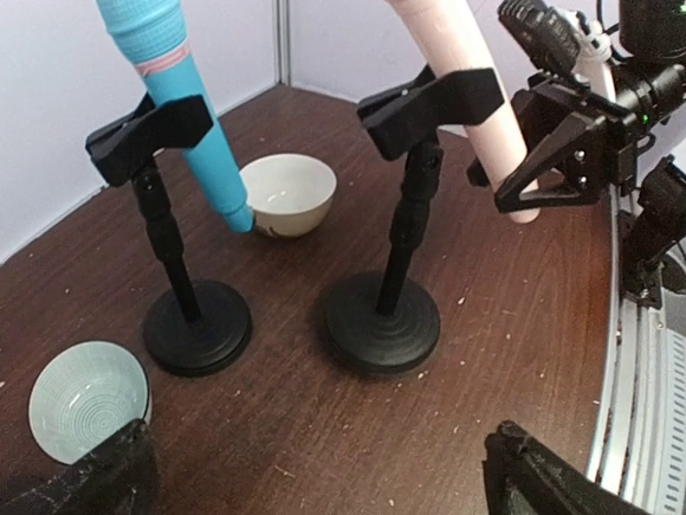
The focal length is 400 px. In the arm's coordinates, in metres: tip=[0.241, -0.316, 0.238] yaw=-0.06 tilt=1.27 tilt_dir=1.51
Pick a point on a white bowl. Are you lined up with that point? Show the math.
White bowl: at (90, 391)
Spot straight below the gripper: below the picture
Gap right in the picture ≈ -0.203 m
Gap up in the picture ≈ 0.098 m
Picture right, in the arm's axes = (cos(yaw), sin(yaw)) = (cos(-0.06), sin(-0.06)) = (0.998, -0.060)
Picture up, in the arm's axes = (-sin(yaw), cos(yaw)) = (0.060, 0.998)
Move = gap right × picture right + gap up × picture up = -0.203 × (0.998, -0.060) + 0.098 × (0.060, 0.998) = (-0.197, 0.110) m
Goal = tip + move = (0.241, -0.316) + (-0.197, 0.110) = (0.044, -0.206) m
Length of the move = √((-0.197)² + 0.110²) = 0.226 m
Lined up (within 0.02 m)? 0.226 ≥ 0.02, so no
